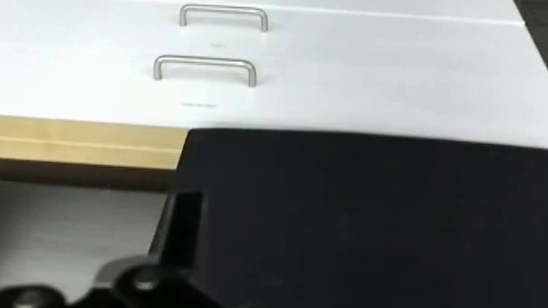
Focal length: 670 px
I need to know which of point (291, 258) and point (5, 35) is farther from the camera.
Checking point (291, 258) against point (5, 35), the farther from the camera turns out to be point (5, 35).

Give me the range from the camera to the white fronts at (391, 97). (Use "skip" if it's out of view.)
The distance from the camera to the white fronts at (391, 97) comes out to 71.4 centimeters.

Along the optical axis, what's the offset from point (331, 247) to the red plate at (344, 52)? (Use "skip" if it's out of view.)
skip

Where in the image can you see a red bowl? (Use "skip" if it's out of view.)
skip

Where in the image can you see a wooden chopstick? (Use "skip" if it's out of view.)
skip

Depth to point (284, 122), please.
The estimated depth of point (284, 122) from the camera is 66.1 centimeters.

